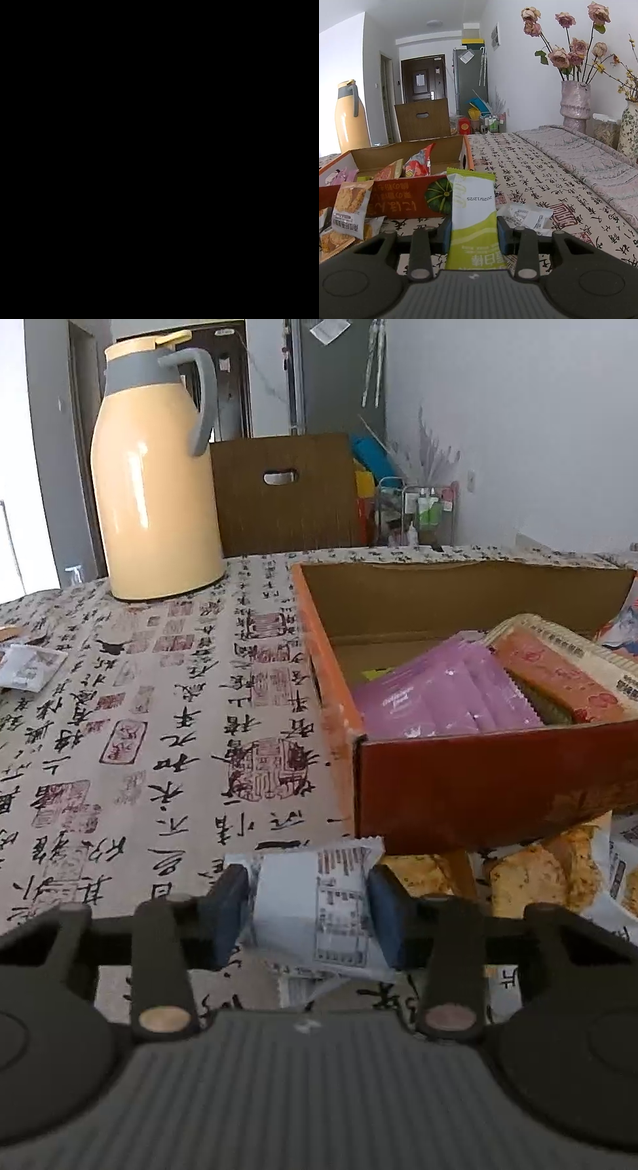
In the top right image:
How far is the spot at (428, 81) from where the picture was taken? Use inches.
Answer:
173.7
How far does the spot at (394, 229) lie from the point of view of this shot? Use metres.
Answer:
0.226
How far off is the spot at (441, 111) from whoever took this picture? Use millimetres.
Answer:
1281
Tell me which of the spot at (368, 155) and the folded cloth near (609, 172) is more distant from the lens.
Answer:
spot at (368, 155)
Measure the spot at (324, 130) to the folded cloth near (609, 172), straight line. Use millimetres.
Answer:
3593
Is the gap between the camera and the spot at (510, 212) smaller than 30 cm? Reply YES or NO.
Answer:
YES
